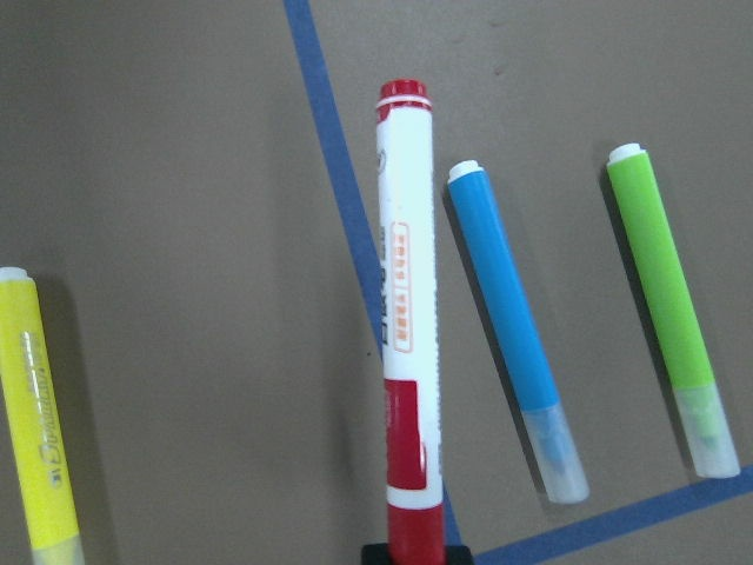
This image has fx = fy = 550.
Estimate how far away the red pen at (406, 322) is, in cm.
13.5
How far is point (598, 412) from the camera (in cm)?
21.5
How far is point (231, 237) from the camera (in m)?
0.213
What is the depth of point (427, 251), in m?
0.134
